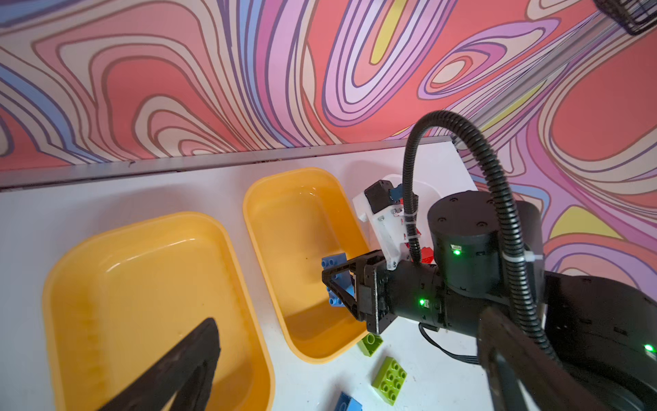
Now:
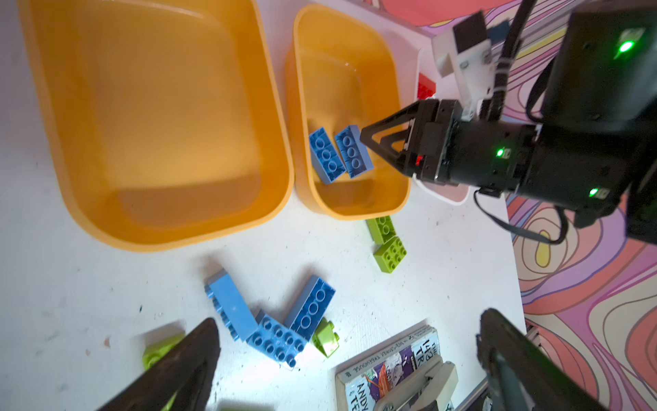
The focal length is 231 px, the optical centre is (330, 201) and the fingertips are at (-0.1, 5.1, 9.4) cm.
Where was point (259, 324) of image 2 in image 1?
out of view
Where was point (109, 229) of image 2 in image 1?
out of view
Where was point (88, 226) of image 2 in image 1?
out of view
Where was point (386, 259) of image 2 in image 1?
[384, 390]
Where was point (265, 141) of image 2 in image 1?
[249, 325]
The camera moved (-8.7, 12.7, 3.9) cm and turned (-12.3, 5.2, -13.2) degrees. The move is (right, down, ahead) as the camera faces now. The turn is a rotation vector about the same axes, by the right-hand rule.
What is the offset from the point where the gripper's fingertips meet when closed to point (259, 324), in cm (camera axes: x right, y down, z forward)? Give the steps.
In image 1: out of view, so can't triangulate
Depth by eye ≈ 24.6 cm
Right of the camera ≈ -7.6 cm
Down from the camera ≈ 12.2 cm
From the fingertips = (right, down, depth) − fingertips = (-7.6, 12.2, 24.6) − (-0.1, 5.1, 9.4) = (-7.5, 7.1, 15.2) cm
Between the fingers? no
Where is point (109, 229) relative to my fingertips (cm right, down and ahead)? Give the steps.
In image 1: out of view, so can't triangulate
Depth by eye ≈ 16.5 cm
Right of the camera ≈ -15.9 cm
Down from the camera ≈ 1.9 cm
From the fingertips = (right, down, depth) − fingertips = (-15.9, 1.9, 16.5) − (-0.1, 5.1, 9.4) = (-15.8, -3.2, 7.1) cm
Between the fingers? no
